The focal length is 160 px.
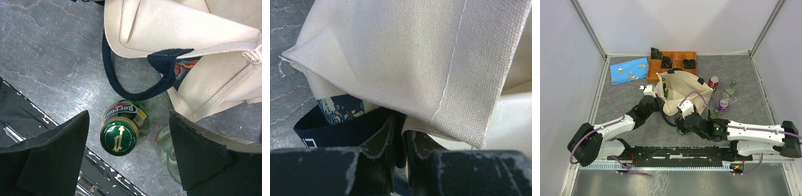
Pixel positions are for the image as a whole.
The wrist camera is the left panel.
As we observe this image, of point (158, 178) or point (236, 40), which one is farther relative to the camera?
point (158, 178)

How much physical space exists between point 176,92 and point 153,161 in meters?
0.131

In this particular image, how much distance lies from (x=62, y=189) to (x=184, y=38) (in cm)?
18.8

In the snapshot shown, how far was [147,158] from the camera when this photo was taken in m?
0.289

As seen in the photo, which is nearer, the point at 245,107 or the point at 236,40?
the point at 236,40

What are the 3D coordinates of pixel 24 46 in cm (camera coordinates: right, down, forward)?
(-20.6, -10.2, 30.7)

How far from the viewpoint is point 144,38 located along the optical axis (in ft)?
0.722

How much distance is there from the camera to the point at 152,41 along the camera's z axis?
214 mm

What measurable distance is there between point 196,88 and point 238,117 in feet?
0.488

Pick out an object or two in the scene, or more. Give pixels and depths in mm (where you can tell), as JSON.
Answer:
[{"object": "navy handle", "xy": [161, 83], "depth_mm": 158}, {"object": "green bottle", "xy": [122, 132]}, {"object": "small glass bottle", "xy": [168, 153]}]

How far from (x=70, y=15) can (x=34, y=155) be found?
319mm

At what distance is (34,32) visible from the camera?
0.308 meters

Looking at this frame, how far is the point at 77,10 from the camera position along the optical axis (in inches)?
12.26

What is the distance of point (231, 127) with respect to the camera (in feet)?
0.960

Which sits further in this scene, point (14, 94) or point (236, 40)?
point (14, 94)

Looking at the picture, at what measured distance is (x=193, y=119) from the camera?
259 mm

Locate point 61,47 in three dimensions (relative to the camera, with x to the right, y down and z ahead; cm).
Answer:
(-13.3, -9.8, 30.6)

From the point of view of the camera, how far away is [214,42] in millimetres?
172
